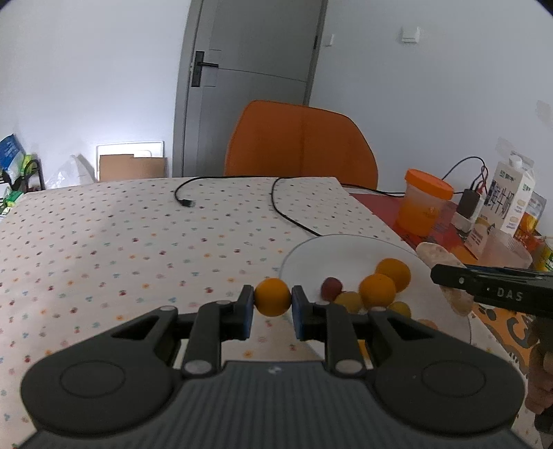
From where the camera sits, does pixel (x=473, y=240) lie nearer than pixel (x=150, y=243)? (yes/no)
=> no
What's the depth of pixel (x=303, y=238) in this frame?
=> 35.6 centimeters
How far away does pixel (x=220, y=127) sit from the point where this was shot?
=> 155.9 centimeters
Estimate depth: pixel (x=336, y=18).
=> 121.2 centimeters
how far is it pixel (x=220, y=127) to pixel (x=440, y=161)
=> 130.1 centimeters
